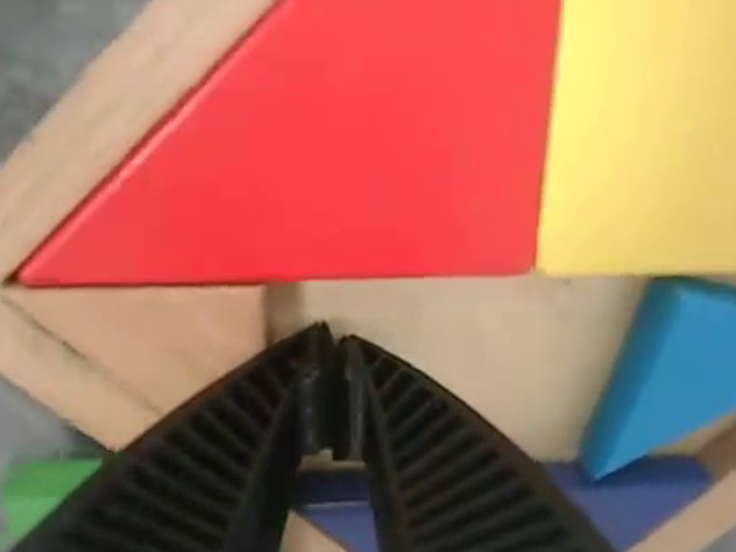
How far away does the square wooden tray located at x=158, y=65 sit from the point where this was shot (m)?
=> 0.110 m
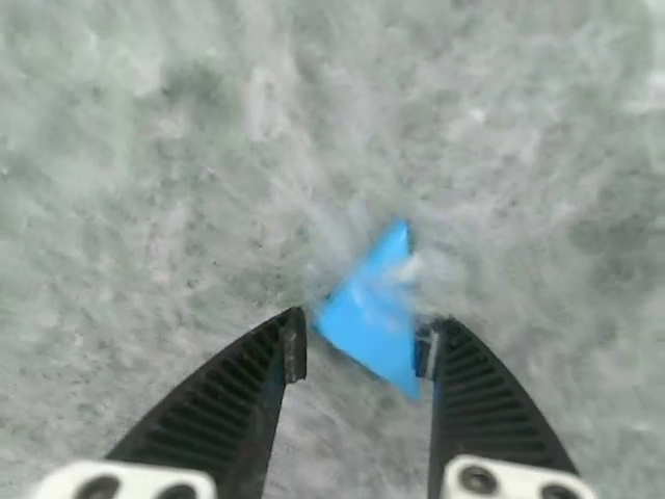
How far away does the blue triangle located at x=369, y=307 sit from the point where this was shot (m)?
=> 0.115 m
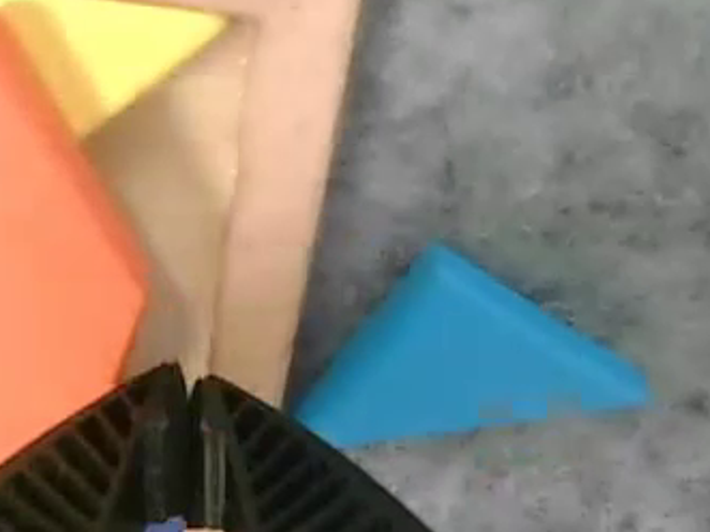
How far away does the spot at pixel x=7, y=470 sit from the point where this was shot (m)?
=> 0.102 m
